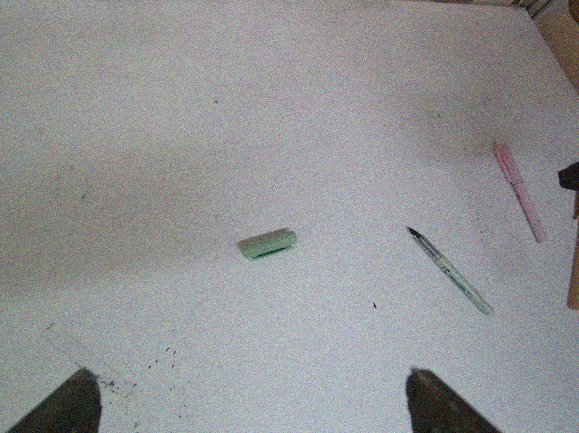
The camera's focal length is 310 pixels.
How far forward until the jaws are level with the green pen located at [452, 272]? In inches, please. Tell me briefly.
Looks like 8.9 inches.
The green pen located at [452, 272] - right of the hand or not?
yes
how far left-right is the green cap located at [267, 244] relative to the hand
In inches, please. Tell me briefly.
Probably 0.6 inches right.
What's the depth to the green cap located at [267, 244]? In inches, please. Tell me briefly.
12.5 inches or so.
